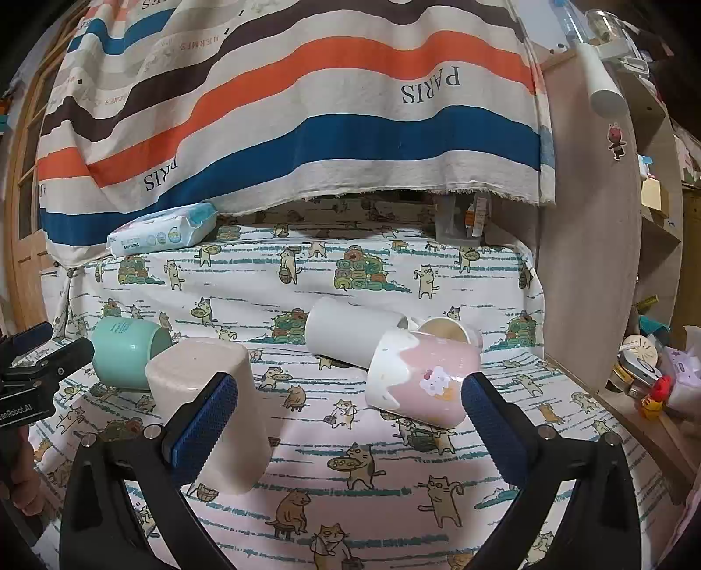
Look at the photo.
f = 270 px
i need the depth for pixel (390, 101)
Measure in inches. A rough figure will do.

Estimated at 13 inches.

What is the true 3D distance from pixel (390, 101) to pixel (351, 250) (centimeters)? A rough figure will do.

It comes to 24 centimeters.

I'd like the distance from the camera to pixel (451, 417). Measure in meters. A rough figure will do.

Its depth is about 0.20 meters.

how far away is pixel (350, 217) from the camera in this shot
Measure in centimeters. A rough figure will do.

Roughly 51 centimeters.

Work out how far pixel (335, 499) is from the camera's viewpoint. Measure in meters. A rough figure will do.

The depth is 0.15 meters.

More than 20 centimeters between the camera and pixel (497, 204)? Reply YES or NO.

YES

